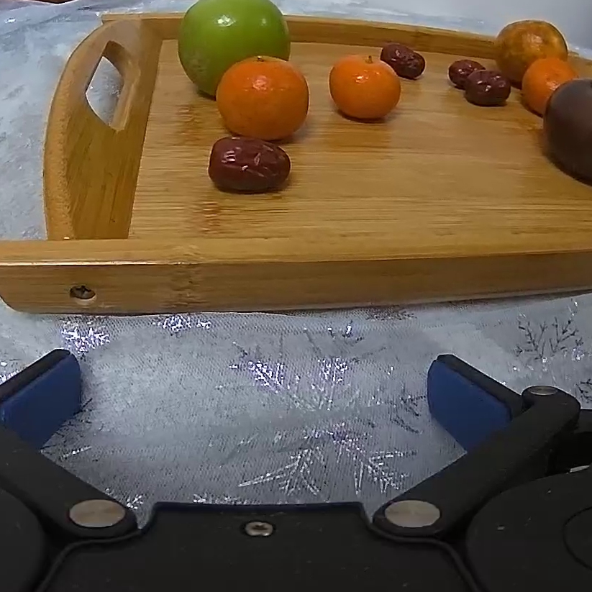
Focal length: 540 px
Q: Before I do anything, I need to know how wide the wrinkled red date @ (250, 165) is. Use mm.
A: 20 mm
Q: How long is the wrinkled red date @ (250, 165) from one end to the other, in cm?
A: 3.1 cm
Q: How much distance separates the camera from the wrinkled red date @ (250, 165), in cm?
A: 19.7 cm
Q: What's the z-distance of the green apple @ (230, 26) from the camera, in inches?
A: 9.6 in
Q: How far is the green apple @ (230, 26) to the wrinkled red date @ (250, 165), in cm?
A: 8.8 cm
